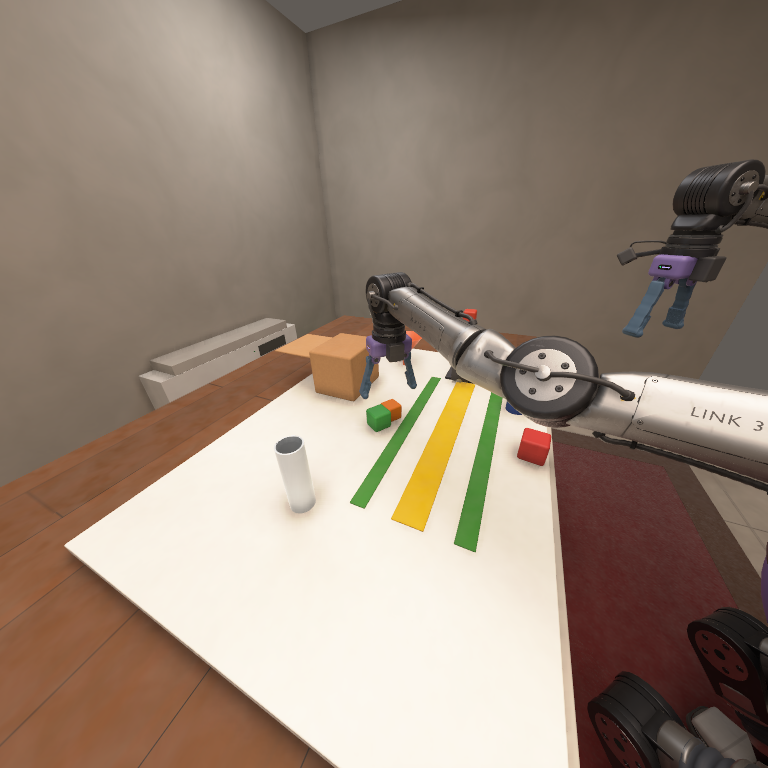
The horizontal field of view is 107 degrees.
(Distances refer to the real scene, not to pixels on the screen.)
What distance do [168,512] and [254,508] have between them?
144 millimetres

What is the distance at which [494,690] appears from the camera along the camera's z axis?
0.951 ft

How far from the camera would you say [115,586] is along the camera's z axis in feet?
1.258

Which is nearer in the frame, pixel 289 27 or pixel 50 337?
pixel 50 337

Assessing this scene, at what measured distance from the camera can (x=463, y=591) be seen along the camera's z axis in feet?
1.208

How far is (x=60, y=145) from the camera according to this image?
3.850 ft

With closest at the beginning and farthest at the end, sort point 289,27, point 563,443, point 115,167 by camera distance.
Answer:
1. point 115,167
2. point 563,443
3. point 289,27

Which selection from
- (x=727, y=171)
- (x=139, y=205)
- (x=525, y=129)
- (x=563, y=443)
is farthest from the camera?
(x=525, y=129)

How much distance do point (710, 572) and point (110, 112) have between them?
10.457ft

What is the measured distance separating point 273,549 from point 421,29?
9.878 ft

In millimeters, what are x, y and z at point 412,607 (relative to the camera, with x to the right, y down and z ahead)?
(35, 278, 354)

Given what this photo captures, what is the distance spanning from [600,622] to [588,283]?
6.902 ft

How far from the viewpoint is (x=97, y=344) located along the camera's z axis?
139.5 centimetres

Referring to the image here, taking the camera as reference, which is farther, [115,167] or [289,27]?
[289,27]

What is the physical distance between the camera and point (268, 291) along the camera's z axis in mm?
2286

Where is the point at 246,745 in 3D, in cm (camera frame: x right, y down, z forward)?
(-13.4, 35.3, 27.8)

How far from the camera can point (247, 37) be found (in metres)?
1.773

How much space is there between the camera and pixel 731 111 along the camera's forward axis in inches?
60.46

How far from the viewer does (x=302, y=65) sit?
7.160ft

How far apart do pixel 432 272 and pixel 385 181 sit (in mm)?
833

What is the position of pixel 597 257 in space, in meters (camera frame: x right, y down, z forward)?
(1.533, -0.908, 2.041)

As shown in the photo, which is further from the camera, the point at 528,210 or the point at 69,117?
the point at 528,210

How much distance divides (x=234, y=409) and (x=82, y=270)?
1.236 meters
